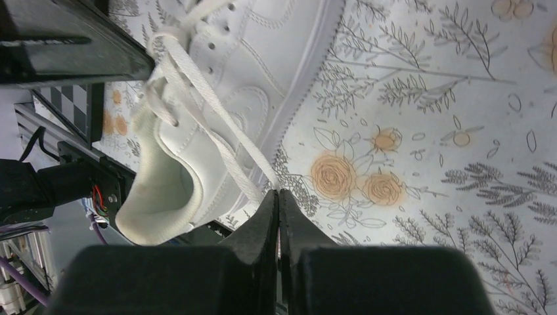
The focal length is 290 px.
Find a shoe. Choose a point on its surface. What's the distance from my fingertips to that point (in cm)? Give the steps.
Where the fingertips would meet: at (279, 195), depth ≈ 14.9 cm
Shoe: at (226, 85), depth ≈ 18.0 cm
Ahead = object depth − fingertip depth = 18.0 − 14.9 = 3.1 cm
Right of the fingertips ≈ -3.4 cm
Down from the fingertips ≈ -6.6 cm
Straight-line distance = √(ahead² + right² + down²) = √(3.1² + (-3.4)² + (-6.6)²) = 8.0 cm
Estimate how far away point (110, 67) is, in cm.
17.1
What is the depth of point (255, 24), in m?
0.174
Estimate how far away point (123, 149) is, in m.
0.410
